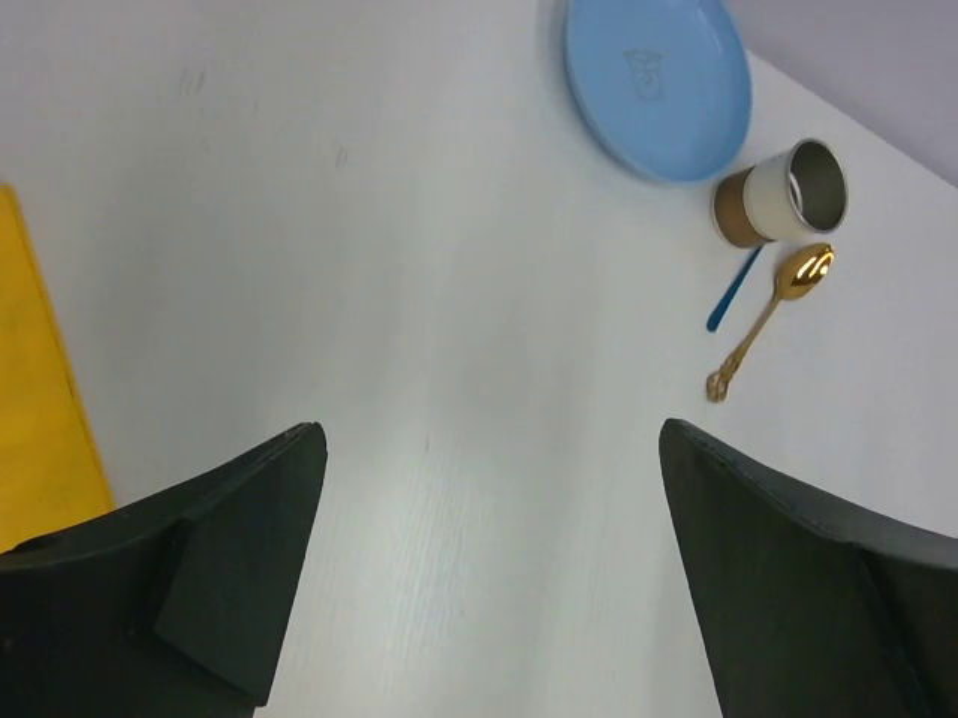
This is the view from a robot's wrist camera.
Horizontally, the yellow placemat at (54, 489) is offset from the gripper to the left.
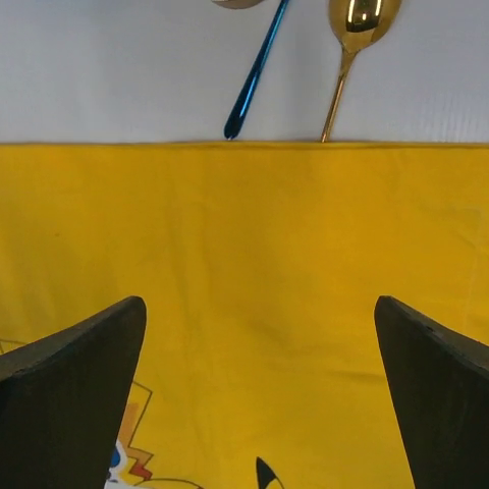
Horizontally, the spoon at (361, 22) is offset from the gripper to the right.
